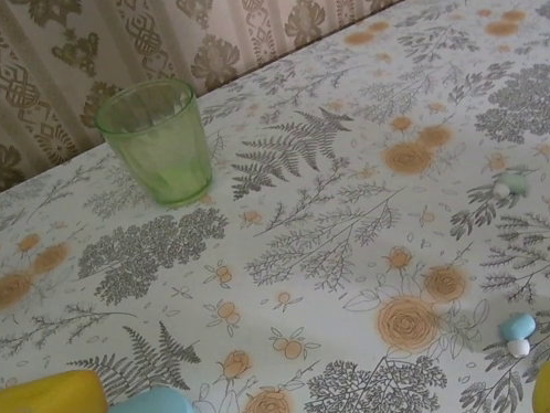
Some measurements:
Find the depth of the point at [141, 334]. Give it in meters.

0.315m

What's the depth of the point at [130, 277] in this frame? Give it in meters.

0.358m

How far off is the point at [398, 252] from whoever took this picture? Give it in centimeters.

32.0cm

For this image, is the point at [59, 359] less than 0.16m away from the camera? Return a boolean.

False

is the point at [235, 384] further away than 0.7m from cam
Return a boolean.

False

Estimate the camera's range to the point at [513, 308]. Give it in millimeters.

267mm

